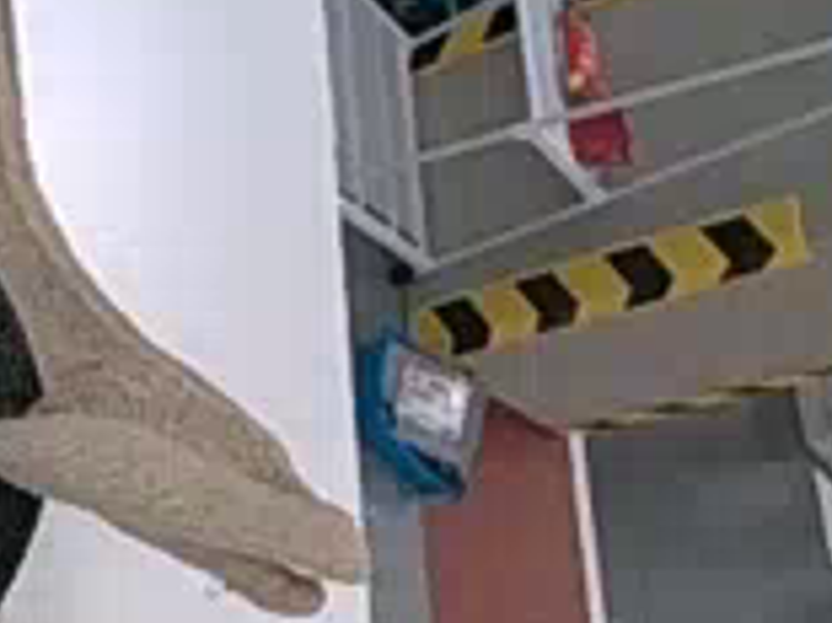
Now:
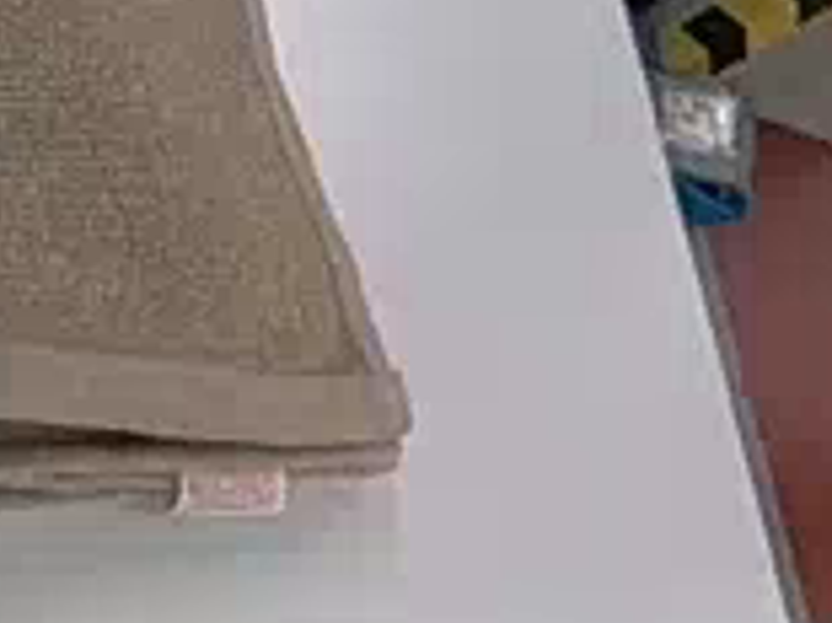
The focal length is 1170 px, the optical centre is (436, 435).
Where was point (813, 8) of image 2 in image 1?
[553, 321]
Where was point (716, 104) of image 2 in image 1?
[452, 388]
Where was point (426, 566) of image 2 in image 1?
out of view
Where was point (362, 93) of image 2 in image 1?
out of view
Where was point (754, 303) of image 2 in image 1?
[457, 572]
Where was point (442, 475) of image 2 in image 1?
out of view
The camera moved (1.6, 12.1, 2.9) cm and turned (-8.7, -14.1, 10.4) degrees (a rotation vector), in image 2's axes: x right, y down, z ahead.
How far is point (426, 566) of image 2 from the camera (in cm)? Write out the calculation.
Match in image 1: out of view, so can't triangulate
Estimated depth ≈ 30.4 cm
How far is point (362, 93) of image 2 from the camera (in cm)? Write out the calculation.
Match in image 1: out of view, so can't triangulate
Estimated depth ≈ 33.6 cm
